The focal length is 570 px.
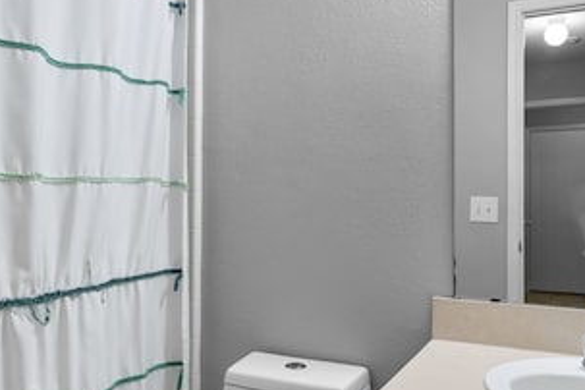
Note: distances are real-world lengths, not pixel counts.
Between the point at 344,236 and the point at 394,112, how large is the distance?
374mm

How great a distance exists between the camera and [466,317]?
58.7 inches

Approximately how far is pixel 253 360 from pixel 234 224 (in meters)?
0.43

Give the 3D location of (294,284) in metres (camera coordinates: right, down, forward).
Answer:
(0.00, 0.27, 1.73)

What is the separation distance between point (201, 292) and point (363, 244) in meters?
0.58

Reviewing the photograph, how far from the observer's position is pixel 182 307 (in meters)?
1.78

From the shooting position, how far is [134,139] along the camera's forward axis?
161 cm

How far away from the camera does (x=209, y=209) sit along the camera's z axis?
73.6 inches

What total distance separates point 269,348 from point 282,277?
0.75 ft

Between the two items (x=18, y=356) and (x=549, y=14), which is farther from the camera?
(x=549, y=14)

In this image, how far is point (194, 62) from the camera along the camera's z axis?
1.85 m

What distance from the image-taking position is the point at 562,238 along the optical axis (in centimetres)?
146

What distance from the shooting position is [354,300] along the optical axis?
165 cm

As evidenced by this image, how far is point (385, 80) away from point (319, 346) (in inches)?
31.1

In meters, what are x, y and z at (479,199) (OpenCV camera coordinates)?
(0.49, 0.02, 1.52)

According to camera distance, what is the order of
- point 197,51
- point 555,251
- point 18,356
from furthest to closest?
point 197,51 → point 555,251 → point 18,356

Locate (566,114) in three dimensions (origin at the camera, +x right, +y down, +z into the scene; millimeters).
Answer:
(685, -198, 1478)

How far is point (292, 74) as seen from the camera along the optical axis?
1738 millimetres

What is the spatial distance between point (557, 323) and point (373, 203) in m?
0.55

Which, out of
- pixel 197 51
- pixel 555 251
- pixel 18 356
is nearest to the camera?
pixel 18 356

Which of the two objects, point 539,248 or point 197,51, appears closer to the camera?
point 539,248

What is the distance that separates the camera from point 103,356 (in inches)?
58.4

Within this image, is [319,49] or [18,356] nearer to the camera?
[18,356]
